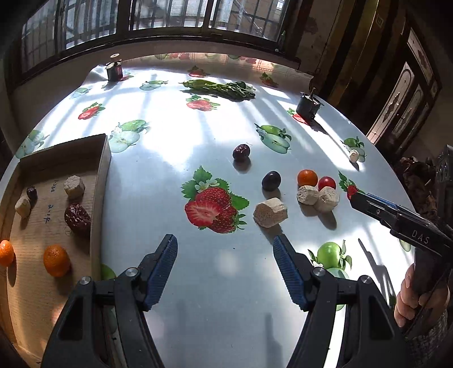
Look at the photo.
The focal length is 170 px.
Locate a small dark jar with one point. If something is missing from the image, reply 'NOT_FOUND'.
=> (114, 71)
